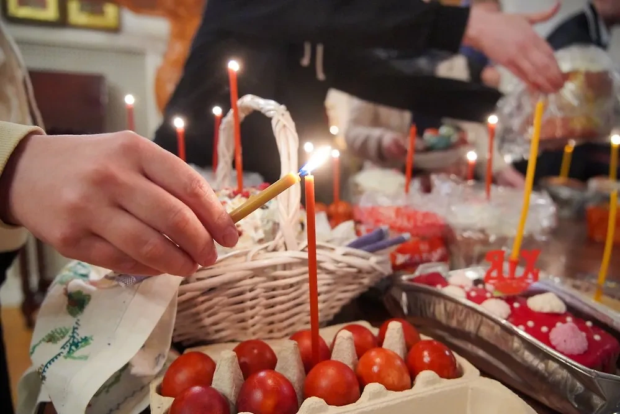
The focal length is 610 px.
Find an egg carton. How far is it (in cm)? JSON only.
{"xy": [373, 395], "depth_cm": 48.7}
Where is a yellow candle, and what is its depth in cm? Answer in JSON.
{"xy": [529, 178], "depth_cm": 63.5}
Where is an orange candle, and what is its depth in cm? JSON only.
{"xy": [311, 263], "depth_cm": 51.3}
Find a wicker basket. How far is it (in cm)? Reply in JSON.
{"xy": [270, 265], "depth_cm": 56.5}
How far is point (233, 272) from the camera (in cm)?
55.6
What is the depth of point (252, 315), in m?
0.588
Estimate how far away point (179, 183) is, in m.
0.424
